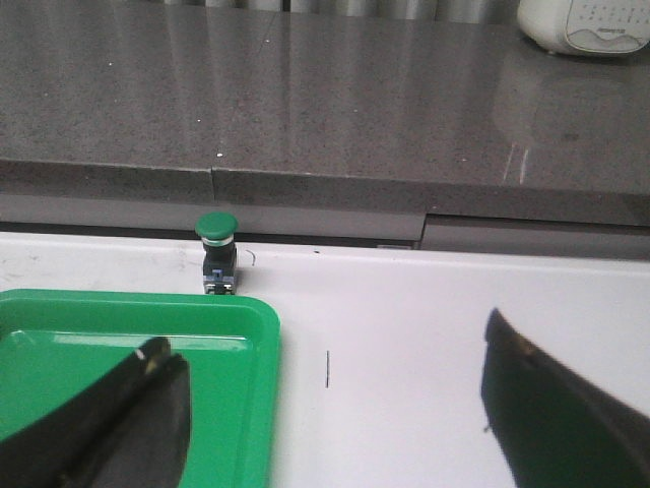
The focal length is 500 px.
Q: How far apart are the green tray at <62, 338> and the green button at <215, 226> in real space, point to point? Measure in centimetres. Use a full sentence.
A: The vector from the green tray at <62, 338> to the green button at <215, 226> has a length of 16.1 cm.
